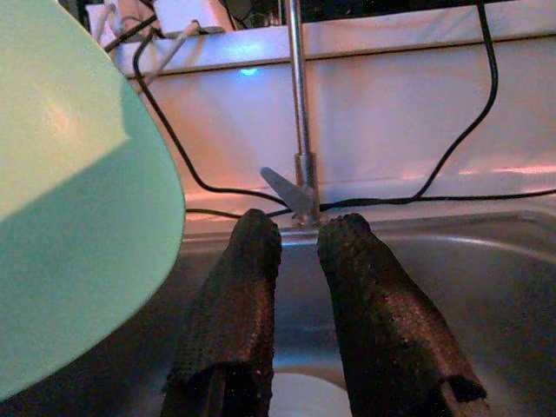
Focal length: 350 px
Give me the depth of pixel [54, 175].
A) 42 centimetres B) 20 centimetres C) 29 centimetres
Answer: B
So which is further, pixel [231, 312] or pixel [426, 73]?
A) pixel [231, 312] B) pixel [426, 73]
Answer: B
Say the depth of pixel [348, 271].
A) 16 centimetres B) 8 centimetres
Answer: B
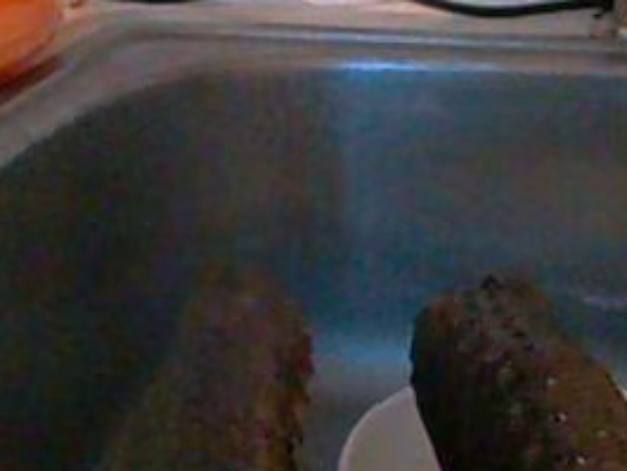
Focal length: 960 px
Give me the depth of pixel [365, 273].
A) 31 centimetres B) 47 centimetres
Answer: B
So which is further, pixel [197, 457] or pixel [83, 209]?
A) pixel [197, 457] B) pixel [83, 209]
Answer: B
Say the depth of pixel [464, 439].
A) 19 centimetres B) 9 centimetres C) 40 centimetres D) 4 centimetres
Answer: B
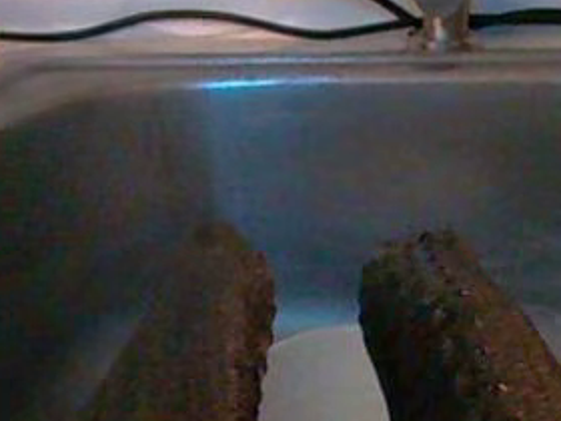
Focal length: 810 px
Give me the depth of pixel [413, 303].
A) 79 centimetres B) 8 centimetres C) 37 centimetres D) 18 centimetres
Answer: B
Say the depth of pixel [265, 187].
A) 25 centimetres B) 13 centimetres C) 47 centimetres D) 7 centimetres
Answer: C
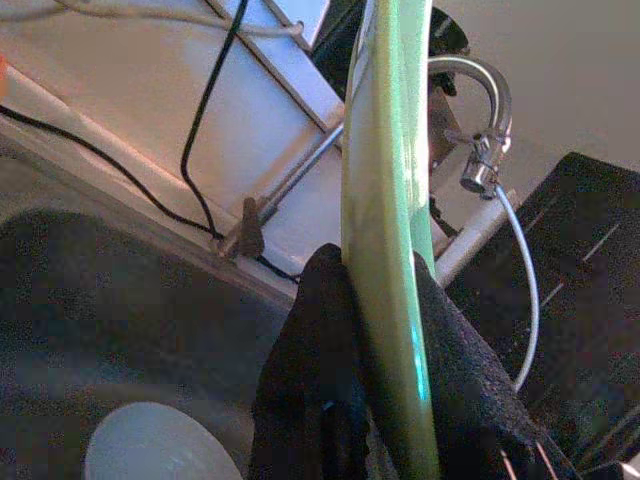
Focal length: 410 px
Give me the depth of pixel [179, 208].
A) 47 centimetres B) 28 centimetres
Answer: A
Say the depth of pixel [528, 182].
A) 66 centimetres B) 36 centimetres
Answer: A
